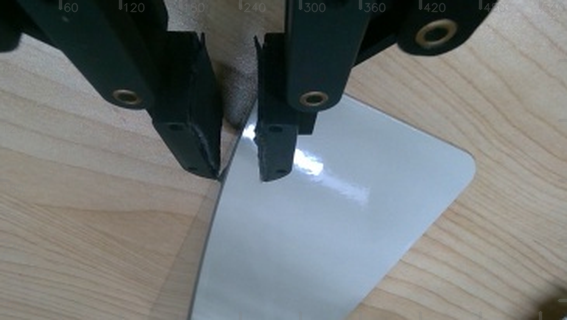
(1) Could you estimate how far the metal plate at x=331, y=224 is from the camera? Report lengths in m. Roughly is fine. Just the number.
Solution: 0.14
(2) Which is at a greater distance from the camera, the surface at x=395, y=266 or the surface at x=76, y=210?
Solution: surface at x=395, y=266
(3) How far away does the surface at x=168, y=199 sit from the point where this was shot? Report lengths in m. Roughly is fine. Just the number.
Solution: 0.13
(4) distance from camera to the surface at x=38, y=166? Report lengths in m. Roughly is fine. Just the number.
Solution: 0.12
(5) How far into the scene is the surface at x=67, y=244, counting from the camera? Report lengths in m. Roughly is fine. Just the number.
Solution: 0.14
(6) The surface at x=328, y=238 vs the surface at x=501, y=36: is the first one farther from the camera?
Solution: yes
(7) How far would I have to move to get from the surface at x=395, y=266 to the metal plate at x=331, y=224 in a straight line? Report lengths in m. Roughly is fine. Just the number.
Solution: 0.04
